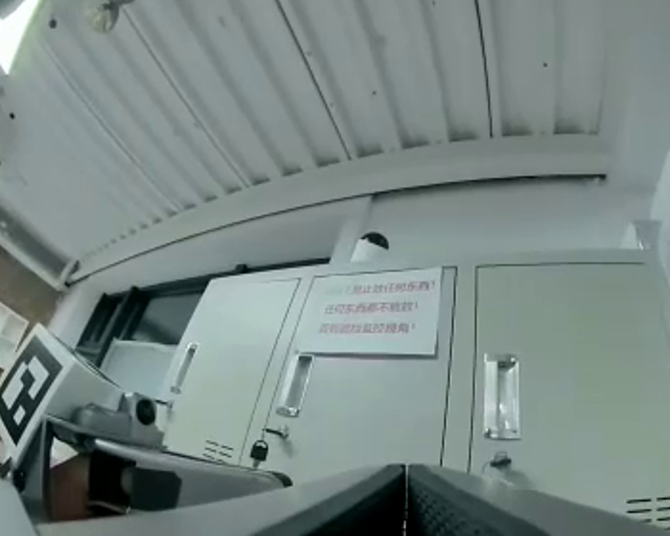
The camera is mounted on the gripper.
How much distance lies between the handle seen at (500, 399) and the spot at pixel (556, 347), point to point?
Approx. 99 mm
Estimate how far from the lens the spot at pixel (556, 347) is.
Approx. 273 mm
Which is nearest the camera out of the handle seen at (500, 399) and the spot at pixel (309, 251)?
The handle seen at (500, 399)
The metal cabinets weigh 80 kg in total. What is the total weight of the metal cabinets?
80 kg
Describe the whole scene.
The view looks up at a row of pale metal cabinets with recessed handles and locks, and a paper sign with Chinese writing is stuck to one of them. A white dome-shaped device with a dark front sits on top of the cabinets, below a ribbed white ceiling. At the lower left there is a black-and-white square marker beside some grey equipment, and dark gripper parts show along the bottom edge.
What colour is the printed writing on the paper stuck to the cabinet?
Red or pinkish red
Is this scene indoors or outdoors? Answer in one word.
Indoors
